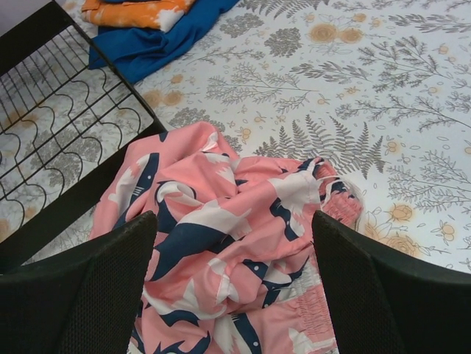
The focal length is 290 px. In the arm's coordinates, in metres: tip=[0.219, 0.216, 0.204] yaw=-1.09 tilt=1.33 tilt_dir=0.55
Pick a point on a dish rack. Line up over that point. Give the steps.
Dish rack: pixel (71, 118)
Where the gripper would land: (270, 262)
Error right in the picture ≈ -0.314 m
Error up in the picture ≈ 0.241 m
Picture right, in the arm's axes = (cos(yaw), sin(yaw)) = (cos(-1.09), sin(-1.09)) = (0.462, -0.887)
Picture up, in the arm's axes = (-sin(yaw), cos(yaw)) = (0.887, 0.462)
Move = error right * picture right + error up * picture up = -0.314 * (0.462, -0.887) + 0.241 * (0.887, 0.462) = (0.069, 0.390) m
Target = tip + move = (0.219, 0.216) + (0.069, 0.390) = (0.288, 0.606) m
Distance to move = sqrt(0.069^2 + 0.390^2) = 0.396 m
Lined up already (within 0.02 m)? 0.396 >= 0.02, so no
